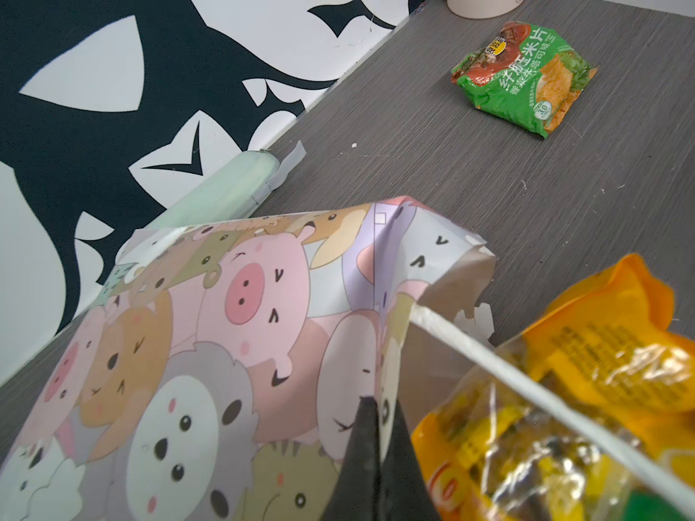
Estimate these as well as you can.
Input: Distance of the paper bag at (201, 343) from the lens (mm)? Roughly is fine.
Output: about 158 millimeters
Input: What's the distance to pixel (426, 84) from the camera position (mm)? Roughly is fine.
Output: about 391 millimeters
Input: Estimate depth: pixel (553, 129). (Unit: mm) Roughly is fine.
Output: about 298 millimeters
Input: For this image, determine the depth of pixel (303, 33). (Unit: mm) Roughly is fine.
Output: about 407 millimeters
Input: Pixel (587, 93) closer than 150 millimeters to the lens? True or false?
Output: false
